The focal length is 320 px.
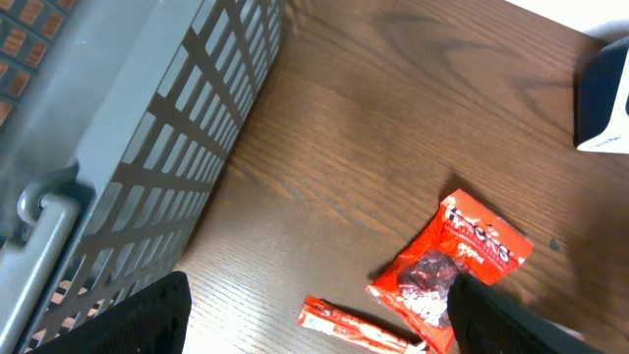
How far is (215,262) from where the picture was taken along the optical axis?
370 millimetres

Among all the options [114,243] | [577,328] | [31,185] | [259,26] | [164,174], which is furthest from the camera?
[577,328]

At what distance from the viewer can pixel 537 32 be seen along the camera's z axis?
0.413 meters

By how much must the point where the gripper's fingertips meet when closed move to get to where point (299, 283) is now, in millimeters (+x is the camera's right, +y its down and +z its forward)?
(-20, 90, 275)

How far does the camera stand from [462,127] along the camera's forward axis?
0.395 m

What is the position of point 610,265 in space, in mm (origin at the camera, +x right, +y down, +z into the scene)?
(353, 106, 380)

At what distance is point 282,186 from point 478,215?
0.225 metres

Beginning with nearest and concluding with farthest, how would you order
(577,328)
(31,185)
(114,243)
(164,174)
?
(31,185)
(114,243)
(164,174)
(577,328)

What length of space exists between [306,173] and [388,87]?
15.0 cm

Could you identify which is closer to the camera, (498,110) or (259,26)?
(259,26)

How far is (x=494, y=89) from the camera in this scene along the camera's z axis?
0.402 meters

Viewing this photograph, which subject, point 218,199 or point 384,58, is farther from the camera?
point 384,58

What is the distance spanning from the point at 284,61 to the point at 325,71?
5.3 centimetres

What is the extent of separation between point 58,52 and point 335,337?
1.502 ft

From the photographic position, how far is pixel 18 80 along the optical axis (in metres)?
0.341

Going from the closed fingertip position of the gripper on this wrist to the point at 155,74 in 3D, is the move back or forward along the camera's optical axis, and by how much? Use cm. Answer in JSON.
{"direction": "forward", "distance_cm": 2.6}

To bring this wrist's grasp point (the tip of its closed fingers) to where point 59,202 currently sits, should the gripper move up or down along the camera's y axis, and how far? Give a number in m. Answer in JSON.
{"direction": "up", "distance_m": 0.025}

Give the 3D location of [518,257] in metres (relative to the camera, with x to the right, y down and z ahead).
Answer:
(0.227, 0.090, 0.358)

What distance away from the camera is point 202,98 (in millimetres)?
202

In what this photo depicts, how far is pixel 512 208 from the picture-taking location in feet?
1.263

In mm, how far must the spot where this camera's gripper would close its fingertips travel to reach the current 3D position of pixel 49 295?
107

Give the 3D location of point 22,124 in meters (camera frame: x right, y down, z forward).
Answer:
(-0.339, -0.061, 0.363)

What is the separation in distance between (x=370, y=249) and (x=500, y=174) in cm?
18.6

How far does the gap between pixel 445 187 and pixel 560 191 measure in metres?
0.144

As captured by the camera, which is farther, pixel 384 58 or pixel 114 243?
pixel 384 58

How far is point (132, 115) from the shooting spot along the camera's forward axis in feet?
0.391

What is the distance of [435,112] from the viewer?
0.397 m
